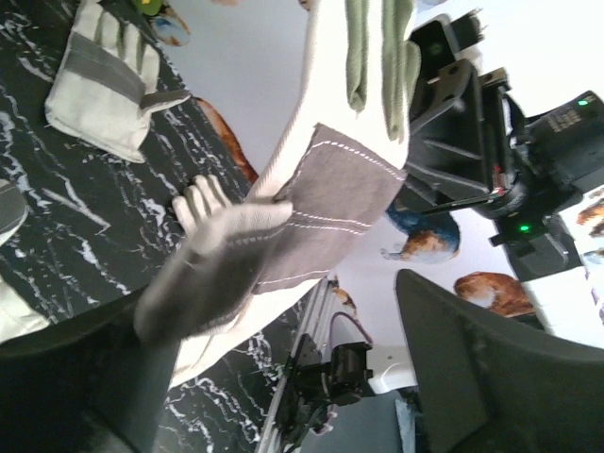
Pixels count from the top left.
<question>which way to nudge the arm for the glove near (329, 204), left or right</question>
<answer>Right.</answer>
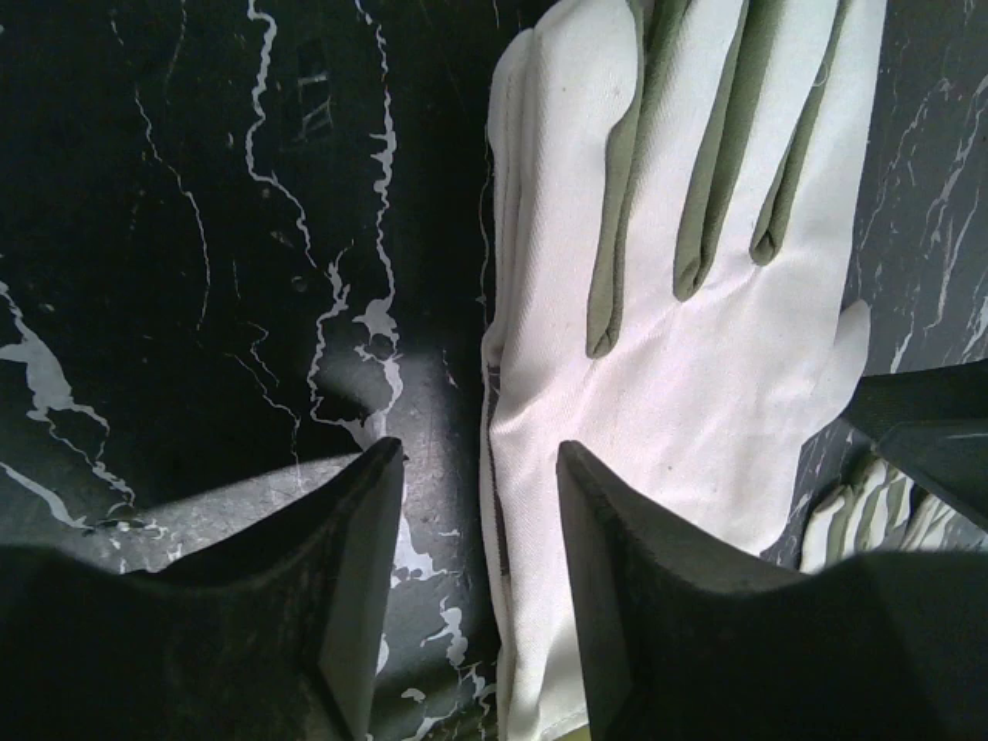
<question>which way to nudge the arm for the glove near (680, 309), left or right</question>
<answer>Right.</answer>
